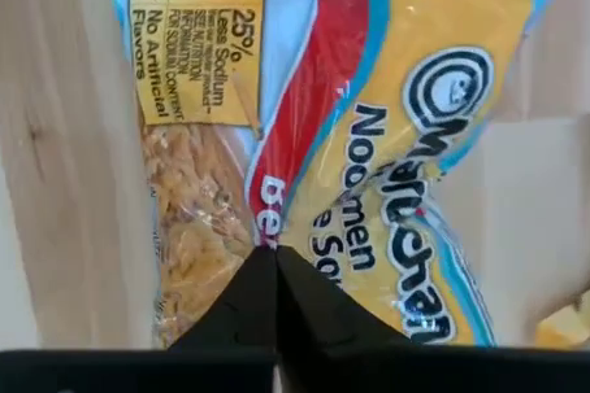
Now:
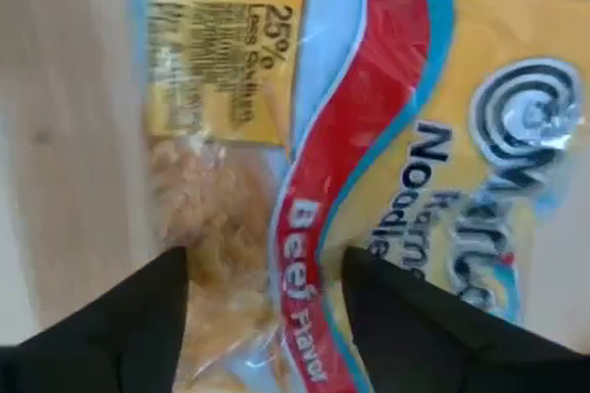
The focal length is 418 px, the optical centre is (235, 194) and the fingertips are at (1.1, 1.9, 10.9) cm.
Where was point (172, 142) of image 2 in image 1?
[162, 129]
